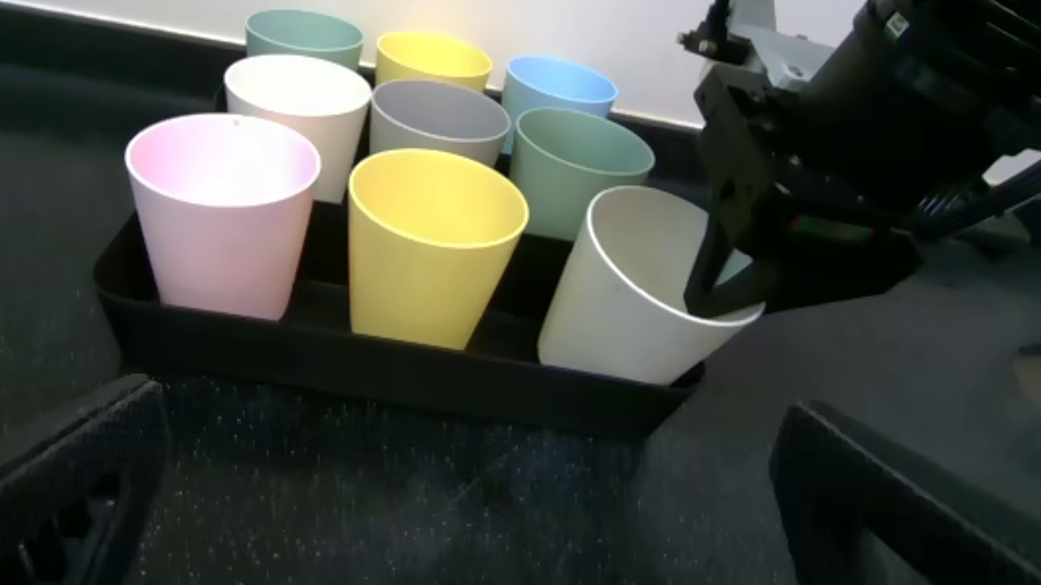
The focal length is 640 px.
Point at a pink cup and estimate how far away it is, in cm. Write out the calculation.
Pixel: (224, 168)
Edge pixels: (201, 307), (229, 115)
Apparent size = sqrt((229 - 201)**2 + (307 - 115)**2) = 194 px
True size ~ 8.8 cm
Depth = focal length * true size / apparent size = 640 * 8.8 / 194 = 29.0 cm
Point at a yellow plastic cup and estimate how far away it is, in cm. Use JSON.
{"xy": [439, 210], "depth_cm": 31.1}
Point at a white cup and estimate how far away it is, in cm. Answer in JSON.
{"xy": [619, 327], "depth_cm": 25.4}
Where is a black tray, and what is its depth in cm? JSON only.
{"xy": [486, 380], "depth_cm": 27.6}
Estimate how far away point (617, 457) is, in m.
0.29
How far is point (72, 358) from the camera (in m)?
0.27
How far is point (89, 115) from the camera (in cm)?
44.4
